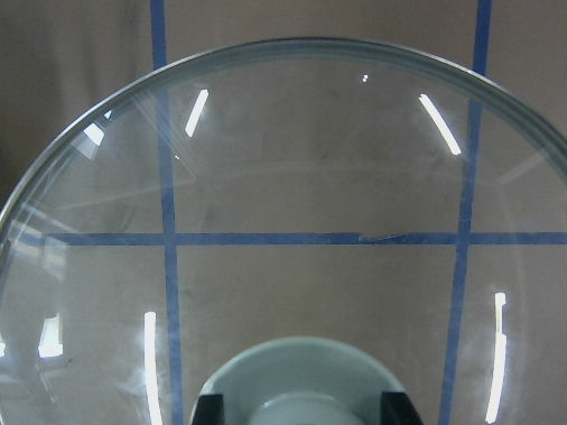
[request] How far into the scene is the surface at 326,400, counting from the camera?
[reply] Looks like 14.6 centimetres.
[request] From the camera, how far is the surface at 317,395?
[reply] Somewhere near 14.9 centimetres.
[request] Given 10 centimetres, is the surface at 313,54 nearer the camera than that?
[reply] No.
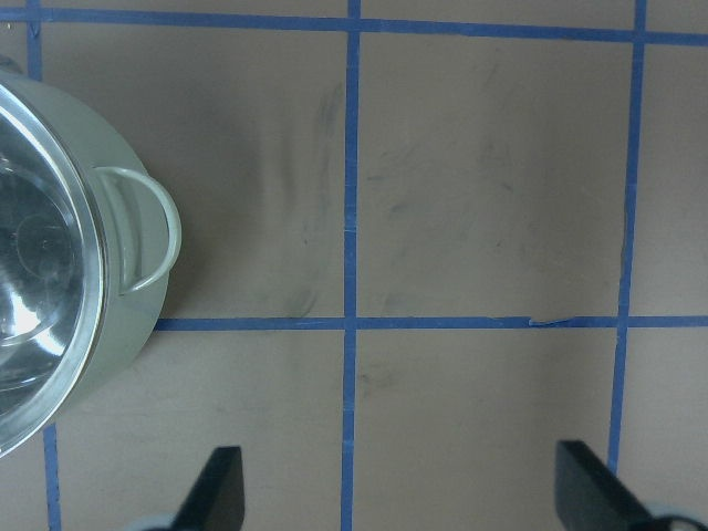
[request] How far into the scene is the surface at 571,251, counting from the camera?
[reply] Looks like 43.1 centimetres.
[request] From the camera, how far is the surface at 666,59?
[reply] Somewhere near 42.0 centimetres.
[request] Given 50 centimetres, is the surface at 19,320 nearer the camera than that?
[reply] Yes.
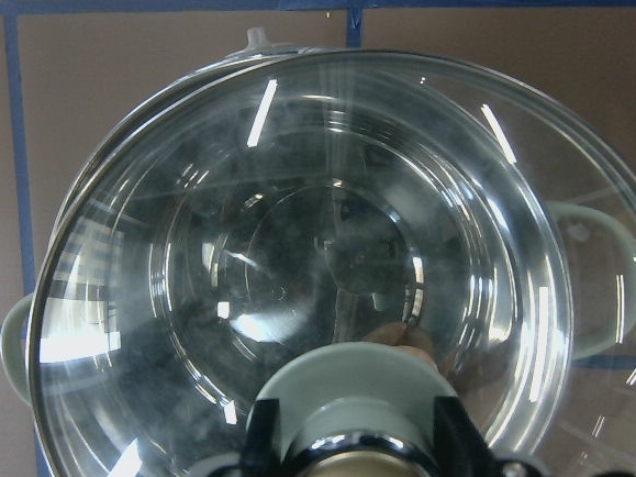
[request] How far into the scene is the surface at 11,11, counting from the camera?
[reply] Looks like 35.6 centimetres.
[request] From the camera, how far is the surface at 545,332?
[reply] Somewhere near 22.7 centimetres.
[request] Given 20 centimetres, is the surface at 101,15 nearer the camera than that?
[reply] No.
